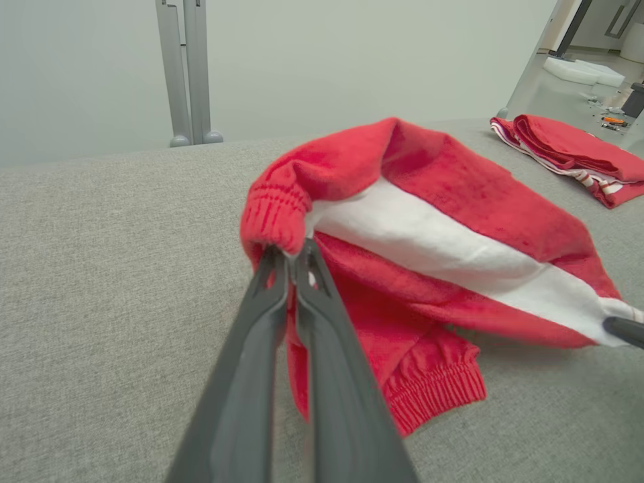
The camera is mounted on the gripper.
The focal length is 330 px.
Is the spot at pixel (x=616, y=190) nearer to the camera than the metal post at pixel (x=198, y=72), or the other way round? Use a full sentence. Looking at the metal post at pixel (x=198, y=72) and the spot at pixel (x=616, y=190), what sits nearer the lens is the spot at pixel (x=616, y=190).
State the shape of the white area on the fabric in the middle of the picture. A long band or stripe
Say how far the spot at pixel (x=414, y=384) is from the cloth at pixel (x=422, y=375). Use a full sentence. Taking depth into account, the spot at pixel (x=414, y=384) and the cloth at pixel (x=422, y=375) are 0.6 cm apart.
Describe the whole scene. A gripper reaching in from the bottom holds a red and white fabric item above a grey surface, while another dark gripper tip touches it at the right. A folded red item with some white lies farther back on the right. Behind the surface are a pale panel and grey metal posts, with a cluttered floor visible in the upper right corner.
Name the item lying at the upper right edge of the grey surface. A folded red cloth or garment
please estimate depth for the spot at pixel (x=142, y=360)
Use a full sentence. The z-distance from the camera to the spot at pixel (x=142, y=360) is 17.0 cm.
